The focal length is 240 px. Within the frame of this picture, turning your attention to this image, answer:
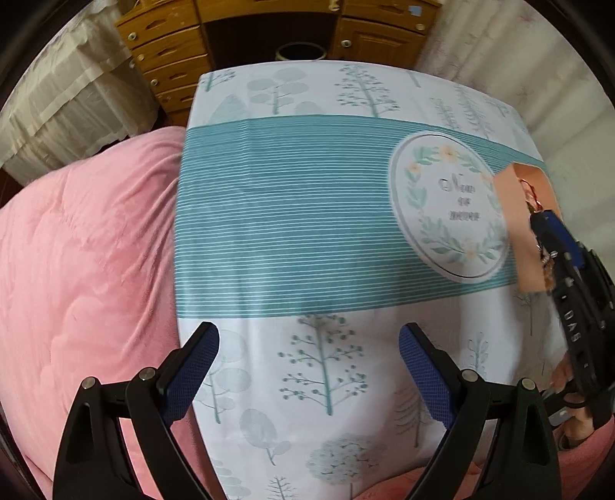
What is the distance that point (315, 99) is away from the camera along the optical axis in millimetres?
255

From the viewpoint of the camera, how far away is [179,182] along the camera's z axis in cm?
23.2

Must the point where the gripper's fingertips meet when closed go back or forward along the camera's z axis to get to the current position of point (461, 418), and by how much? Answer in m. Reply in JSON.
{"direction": "back", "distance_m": 0.082}

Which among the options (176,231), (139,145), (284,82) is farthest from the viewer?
(139,145)

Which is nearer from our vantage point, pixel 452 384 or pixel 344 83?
pixel 452 384

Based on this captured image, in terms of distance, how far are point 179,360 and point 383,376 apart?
0.197 m

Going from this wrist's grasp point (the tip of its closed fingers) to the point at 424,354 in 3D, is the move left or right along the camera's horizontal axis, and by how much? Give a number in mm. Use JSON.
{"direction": "right", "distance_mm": 50}

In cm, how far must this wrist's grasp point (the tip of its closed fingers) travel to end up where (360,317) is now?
10.2

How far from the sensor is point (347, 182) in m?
0.237

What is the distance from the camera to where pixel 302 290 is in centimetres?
21.8

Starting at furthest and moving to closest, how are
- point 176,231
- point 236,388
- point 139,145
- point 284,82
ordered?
point 139,145, point 284,82, point 176,231, point 236,388

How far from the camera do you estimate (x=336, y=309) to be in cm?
21.7

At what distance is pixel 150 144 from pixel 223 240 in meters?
0.365

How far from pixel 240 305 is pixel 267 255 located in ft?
0.177

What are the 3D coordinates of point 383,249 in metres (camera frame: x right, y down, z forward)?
(0.076, -0.012, 0.227)

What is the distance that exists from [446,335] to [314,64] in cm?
40.8

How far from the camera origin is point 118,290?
33.4 centimetres

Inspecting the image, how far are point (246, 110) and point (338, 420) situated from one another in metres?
0.371

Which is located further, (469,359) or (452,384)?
(469,359)

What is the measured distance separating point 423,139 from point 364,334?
25.1cm

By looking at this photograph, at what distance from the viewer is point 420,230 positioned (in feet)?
0.760

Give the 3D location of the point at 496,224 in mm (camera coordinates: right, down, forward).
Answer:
(255, -49, 239)

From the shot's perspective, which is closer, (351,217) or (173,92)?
(351,217)

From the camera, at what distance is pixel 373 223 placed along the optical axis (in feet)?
0.757

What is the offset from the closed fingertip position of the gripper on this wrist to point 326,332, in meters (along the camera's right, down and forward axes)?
(0.020, 0.031, 0.083)

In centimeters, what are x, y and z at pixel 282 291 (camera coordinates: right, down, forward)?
(-2.2, 2.8, 21.7)

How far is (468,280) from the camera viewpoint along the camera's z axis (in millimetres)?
226
